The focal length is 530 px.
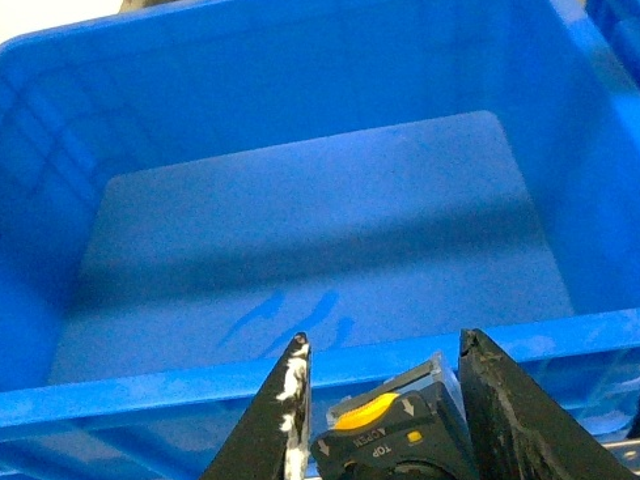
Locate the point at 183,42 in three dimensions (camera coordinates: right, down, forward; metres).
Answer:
(-0.109, -0.159, 0.425)

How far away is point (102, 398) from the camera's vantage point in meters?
0.21

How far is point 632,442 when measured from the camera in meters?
0.29

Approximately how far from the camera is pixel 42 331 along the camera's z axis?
0.43m

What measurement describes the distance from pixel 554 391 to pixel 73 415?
0.660 ft

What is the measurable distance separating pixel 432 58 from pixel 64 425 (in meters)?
0.38

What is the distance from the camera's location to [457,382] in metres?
0.10

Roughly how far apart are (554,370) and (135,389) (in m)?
0.17

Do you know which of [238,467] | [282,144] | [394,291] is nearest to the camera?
[238,467]

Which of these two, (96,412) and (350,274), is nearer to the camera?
(96,412)

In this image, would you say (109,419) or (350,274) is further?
(350,274)

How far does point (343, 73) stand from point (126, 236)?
0.804 ft

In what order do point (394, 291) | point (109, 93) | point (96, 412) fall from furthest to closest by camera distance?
point (109, 93)
point (394, 291)
point (96, 412)

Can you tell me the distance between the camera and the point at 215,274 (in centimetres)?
44.9

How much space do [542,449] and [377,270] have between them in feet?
1.15

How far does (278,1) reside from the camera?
400 mm

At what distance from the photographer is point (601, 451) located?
6.7 centimetres

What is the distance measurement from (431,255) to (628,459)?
18.8 centimetres

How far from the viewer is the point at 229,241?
465 millimetres

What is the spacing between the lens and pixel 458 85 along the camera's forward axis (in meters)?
0.46

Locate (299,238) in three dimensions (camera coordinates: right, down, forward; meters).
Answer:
(-0.017, -0.001, 0.453)

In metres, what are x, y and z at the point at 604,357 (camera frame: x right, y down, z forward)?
(0.107, 0.044, 0.193)

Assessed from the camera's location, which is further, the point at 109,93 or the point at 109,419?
the point at 109,93
